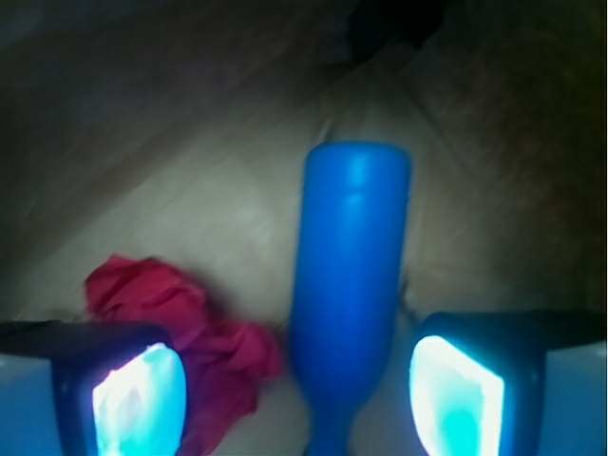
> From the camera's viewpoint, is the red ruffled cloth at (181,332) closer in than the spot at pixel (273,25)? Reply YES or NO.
YES.
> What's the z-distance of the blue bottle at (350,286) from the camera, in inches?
About 3.4 in.
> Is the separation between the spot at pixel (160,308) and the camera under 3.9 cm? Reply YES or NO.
NO.
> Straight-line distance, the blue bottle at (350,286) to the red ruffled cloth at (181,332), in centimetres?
About 4.7 cm.
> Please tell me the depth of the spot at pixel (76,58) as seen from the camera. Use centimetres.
About 7.9 cm.
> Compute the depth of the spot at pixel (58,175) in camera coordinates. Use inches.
About 3.9 in.
